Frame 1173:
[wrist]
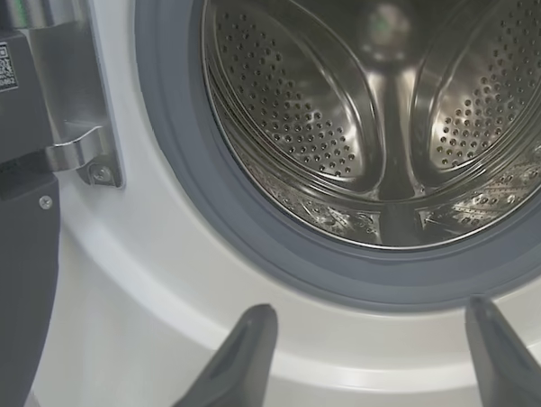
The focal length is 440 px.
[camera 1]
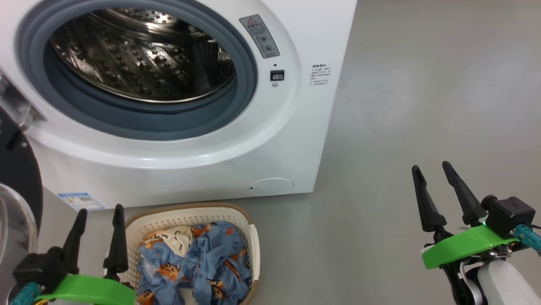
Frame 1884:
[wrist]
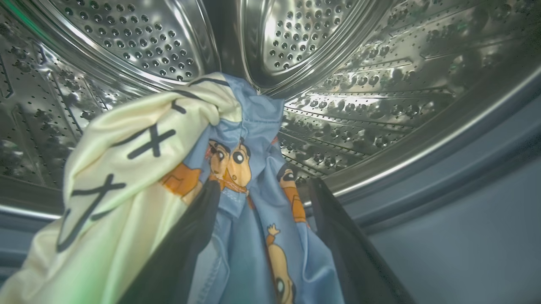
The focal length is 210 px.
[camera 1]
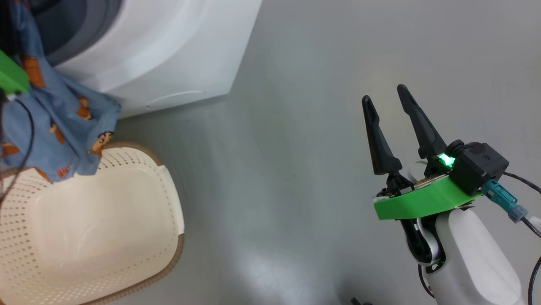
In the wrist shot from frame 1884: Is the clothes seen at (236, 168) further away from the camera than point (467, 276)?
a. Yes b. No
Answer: a.
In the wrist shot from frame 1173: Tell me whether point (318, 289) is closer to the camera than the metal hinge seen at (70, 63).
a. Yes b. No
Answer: b.
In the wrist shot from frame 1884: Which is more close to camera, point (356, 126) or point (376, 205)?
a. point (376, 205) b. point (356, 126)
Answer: a.
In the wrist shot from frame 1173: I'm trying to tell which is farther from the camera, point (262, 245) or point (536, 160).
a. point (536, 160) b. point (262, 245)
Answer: a.
